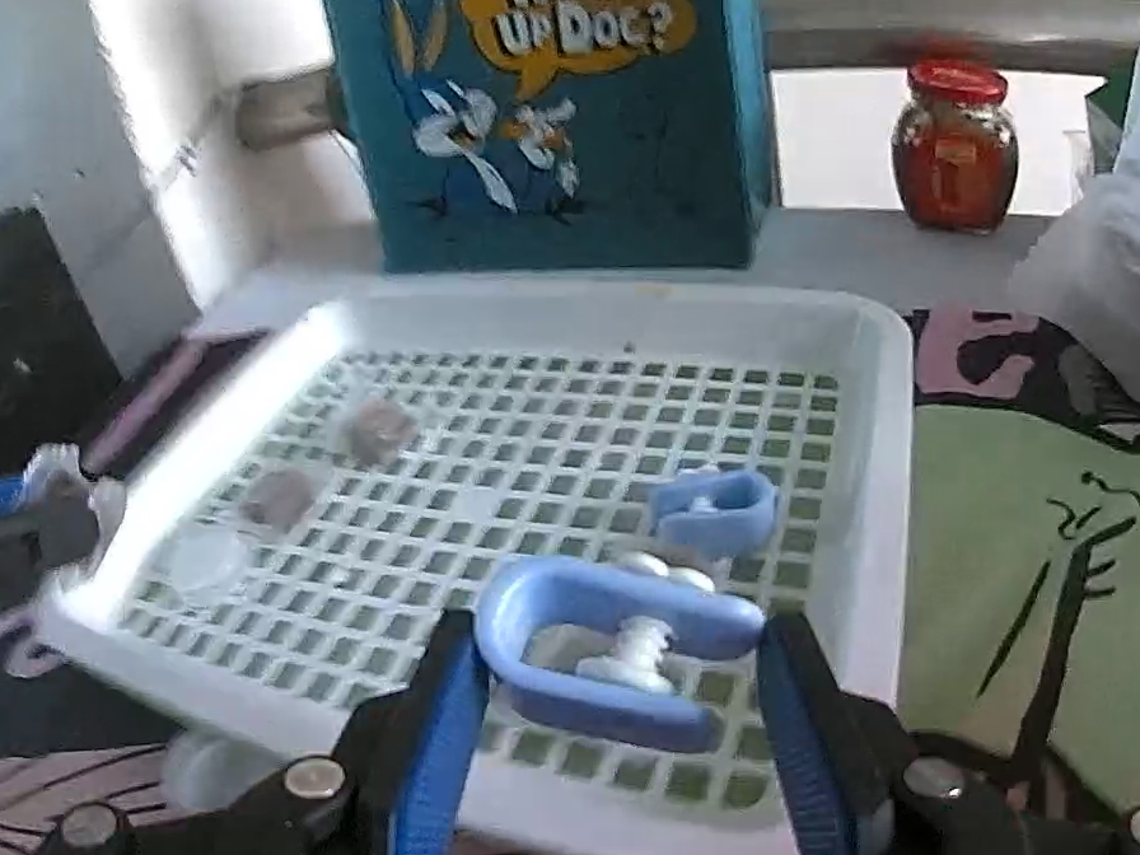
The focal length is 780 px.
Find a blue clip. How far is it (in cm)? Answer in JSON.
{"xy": [714, 512], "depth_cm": 25.0}
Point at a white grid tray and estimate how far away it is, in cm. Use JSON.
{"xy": [552, 402], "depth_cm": 34.5}
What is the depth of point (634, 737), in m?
0.110
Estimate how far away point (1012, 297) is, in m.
0.360
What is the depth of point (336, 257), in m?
0.561
